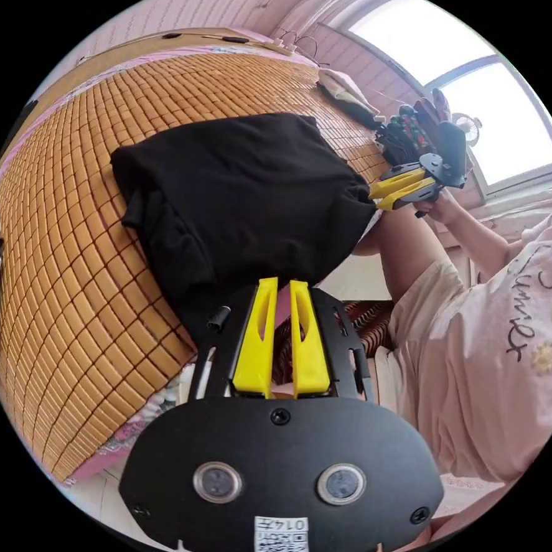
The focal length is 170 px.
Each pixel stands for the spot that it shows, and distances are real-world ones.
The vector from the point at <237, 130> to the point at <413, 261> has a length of 49.1 cm.
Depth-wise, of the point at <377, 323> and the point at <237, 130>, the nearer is the point at <237, 130>.
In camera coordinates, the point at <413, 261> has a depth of 36.4 cm.
